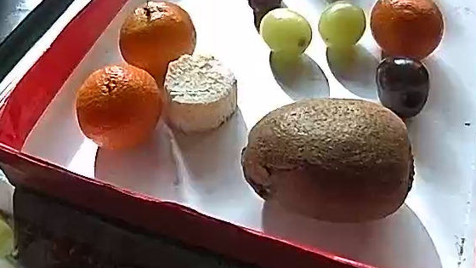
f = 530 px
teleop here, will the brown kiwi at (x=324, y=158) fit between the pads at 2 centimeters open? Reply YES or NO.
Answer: NO
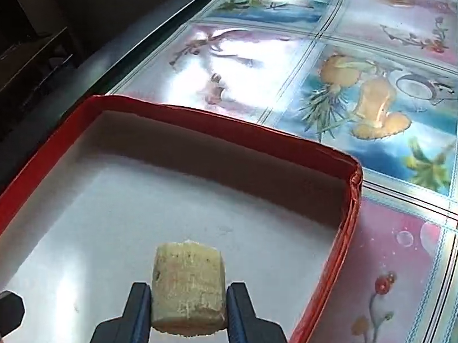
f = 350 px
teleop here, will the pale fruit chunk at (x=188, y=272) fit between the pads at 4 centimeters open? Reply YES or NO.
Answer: YES
